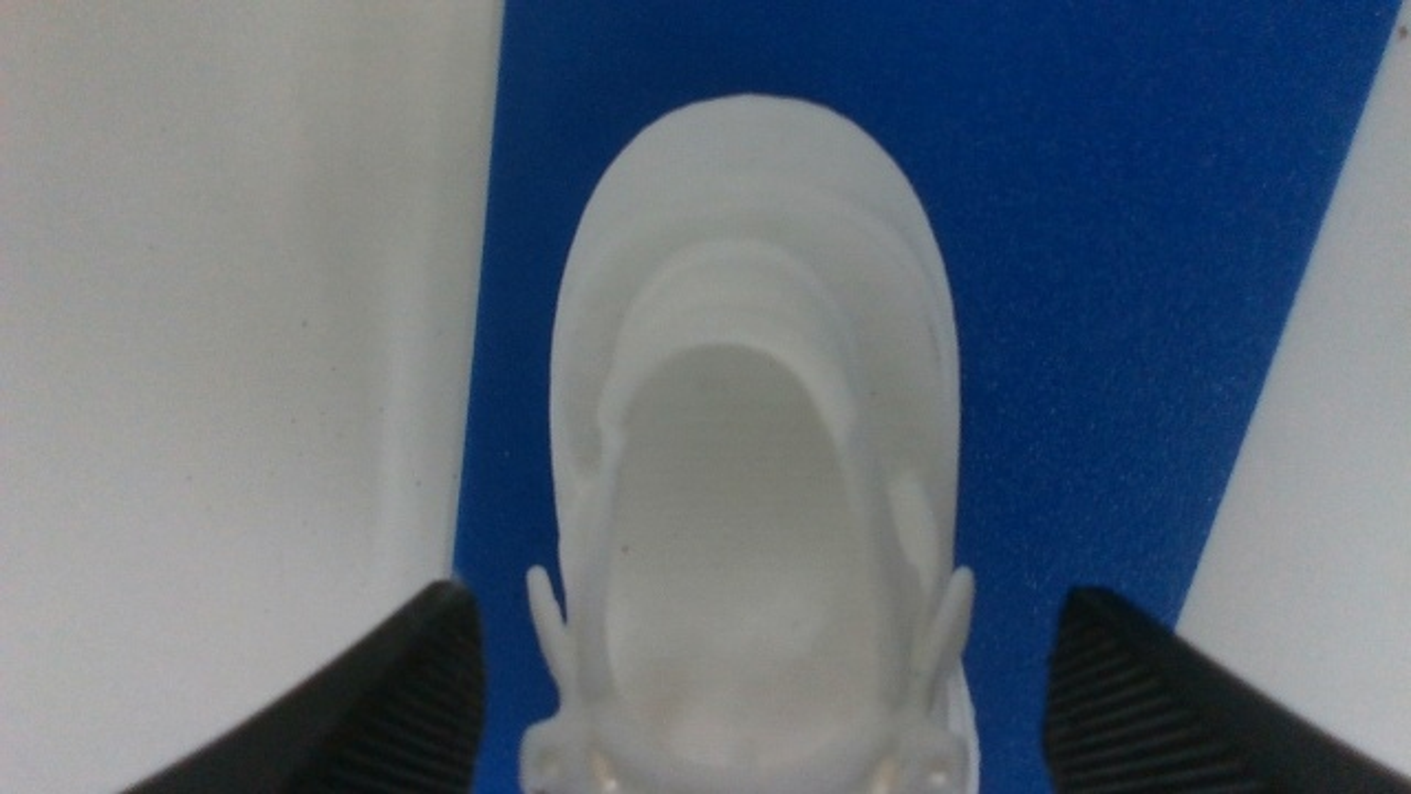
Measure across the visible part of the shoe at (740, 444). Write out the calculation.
Actual size ≈ 5.4 cm
Edge pixels: (552, 444), (957, 444)
Apparent size = 957 - 552 = 405 px
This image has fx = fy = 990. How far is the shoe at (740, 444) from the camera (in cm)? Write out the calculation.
Distance from the camera = focal length × actual size / apparent size = 990 × 5.4 / 405 = 13.2 cm
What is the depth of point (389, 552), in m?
0.146
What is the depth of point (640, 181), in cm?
12.8
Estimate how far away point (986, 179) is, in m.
0.123
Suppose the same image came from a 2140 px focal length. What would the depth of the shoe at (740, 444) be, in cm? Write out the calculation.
Distance from the camera = focal length × actual size / apparent size = 2140 × 5.4 / 405 = 28.5 cm
